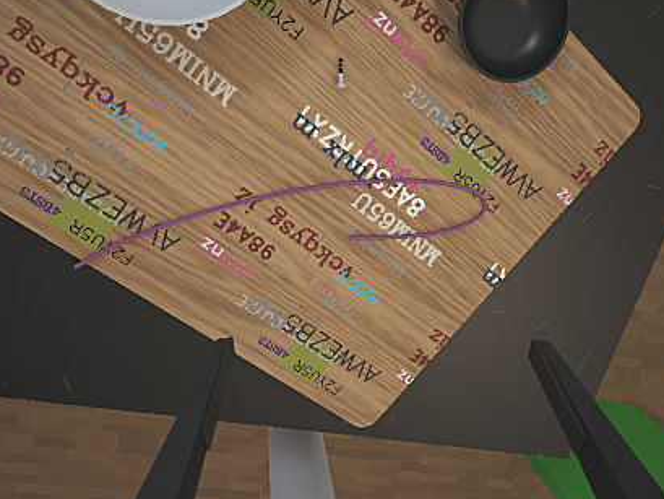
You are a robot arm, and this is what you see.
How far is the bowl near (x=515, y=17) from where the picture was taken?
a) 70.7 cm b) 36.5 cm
b
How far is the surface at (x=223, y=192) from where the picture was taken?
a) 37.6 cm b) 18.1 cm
a
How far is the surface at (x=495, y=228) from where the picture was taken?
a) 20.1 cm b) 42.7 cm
b
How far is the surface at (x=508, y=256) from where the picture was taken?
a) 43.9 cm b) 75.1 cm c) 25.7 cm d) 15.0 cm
a
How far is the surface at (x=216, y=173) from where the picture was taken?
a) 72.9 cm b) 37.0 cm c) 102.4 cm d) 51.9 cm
b
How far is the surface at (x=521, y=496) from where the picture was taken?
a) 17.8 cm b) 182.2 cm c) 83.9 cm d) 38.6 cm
b
